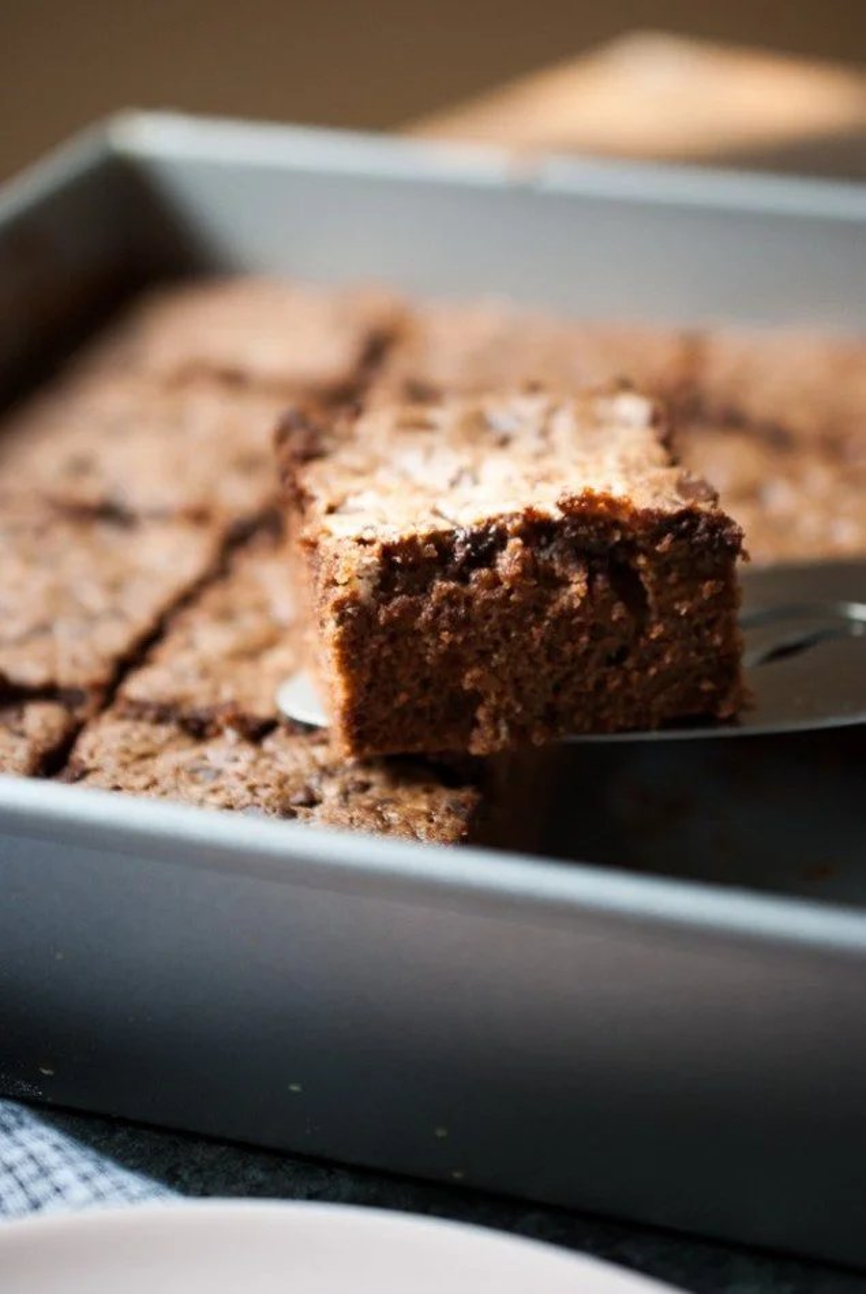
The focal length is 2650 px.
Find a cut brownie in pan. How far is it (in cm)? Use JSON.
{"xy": [509, 572], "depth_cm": 36.3}
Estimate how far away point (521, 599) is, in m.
0.367
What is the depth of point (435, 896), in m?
0.318
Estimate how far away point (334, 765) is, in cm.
38.1
